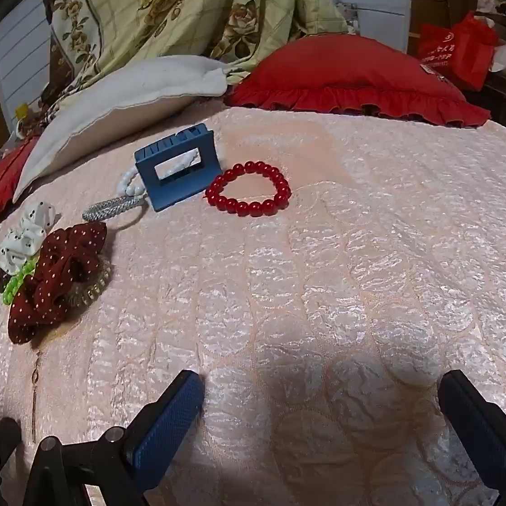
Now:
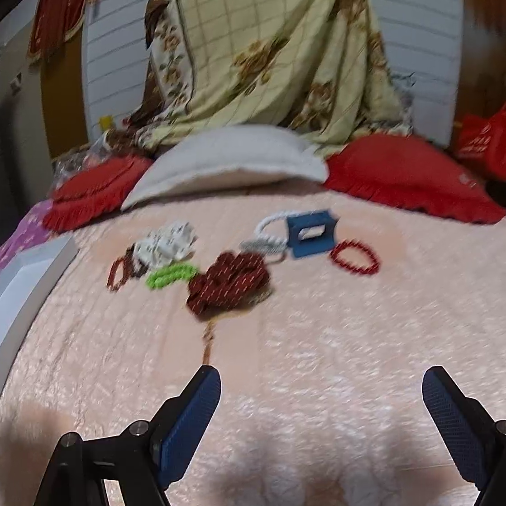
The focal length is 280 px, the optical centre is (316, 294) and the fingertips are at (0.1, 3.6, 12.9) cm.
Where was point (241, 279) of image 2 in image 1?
[50, 274]
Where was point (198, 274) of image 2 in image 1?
[27, 277]
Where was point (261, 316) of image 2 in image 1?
[89, 327]
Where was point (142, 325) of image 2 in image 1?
out of view
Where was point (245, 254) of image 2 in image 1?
[75, 227]
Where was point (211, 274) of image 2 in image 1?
[33, 274]
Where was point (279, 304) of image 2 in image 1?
[114, 300]
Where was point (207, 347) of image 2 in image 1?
[34, 393]
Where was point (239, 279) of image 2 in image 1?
[50, 275]
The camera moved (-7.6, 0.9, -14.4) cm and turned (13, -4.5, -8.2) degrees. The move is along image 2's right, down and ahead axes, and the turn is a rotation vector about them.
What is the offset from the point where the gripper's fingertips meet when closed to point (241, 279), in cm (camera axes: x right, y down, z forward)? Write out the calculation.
Same point in image 1: (50, 274)
Lens distortion: too large to triangulate
Estimated depth ~ 26.2 cm
Right of the camera ~ -7.2 cm
Down from the camera ~ -1.5 cm
Offset = (right, down, depth) - fingertips = (-7.2, -1.5, 26.2) - (0.1, 3.6, 12.9) = (-7.3, -5.1, 13.3) cm
Is that point where the fingertips would close? no
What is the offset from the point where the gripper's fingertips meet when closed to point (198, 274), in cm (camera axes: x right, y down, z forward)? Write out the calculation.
Same point in image 1: (27, 277)
Lens distortion: too large to triangulate
Estimated depth ~ 28.3 cm
Right of the camera ~ -12.8 cm
Down from the camera ~ -2.1 cm
Offset = (right, down, depth) - fingertips = (-12.8, -2.1, 28.3) - (0.1, 3.6, 12.9) = (-12.9, -5.7, 15.4) cm
Is that point where the fingertips would close? no
